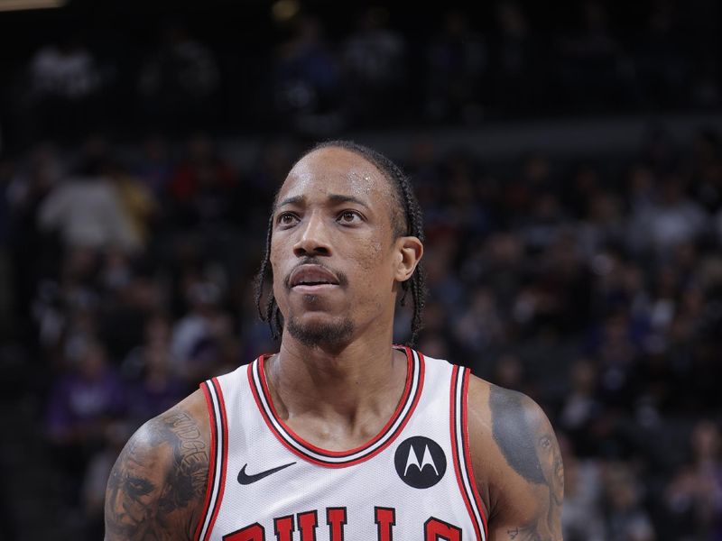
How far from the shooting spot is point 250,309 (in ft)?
31.4

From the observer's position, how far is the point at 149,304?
989 cm

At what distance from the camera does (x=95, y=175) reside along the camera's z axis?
11.1 metres

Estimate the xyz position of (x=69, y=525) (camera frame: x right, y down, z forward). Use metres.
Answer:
(-2.30, 2.01, 9.30)

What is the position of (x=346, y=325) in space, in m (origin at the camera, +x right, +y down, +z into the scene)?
(-0.04, 0.14, 2.99)

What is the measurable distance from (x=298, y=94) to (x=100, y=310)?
10.8 feet

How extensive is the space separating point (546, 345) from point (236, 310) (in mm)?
2571

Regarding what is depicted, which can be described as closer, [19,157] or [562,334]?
[562,334]

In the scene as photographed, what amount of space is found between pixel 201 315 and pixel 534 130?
16.4 ft

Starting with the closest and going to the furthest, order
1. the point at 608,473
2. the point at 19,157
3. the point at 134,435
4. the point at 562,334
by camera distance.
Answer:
the point at 134,435
the point at 608,473
the point at 562,334
the point at 19,157

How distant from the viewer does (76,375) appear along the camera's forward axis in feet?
30.5

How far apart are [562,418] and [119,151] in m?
6.46

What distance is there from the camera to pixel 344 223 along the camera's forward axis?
3.04 metres

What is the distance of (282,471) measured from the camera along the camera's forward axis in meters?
2.95

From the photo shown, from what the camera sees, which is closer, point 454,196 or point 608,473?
point 608,473

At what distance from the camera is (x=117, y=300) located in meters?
10.0

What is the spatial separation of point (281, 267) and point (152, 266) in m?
7.76

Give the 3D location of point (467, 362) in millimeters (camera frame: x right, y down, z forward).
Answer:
(806, 697, 8891)

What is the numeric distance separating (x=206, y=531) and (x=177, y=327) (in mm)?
6930

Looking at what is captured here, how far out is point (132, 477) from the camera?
290 centimetres

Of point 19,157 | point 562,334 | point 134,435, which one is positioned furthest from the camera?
point 19,157

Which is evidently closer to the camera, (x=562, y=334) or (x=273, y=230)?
(x=273, y=230)

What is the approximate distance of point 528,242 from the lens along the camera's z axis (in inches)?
417
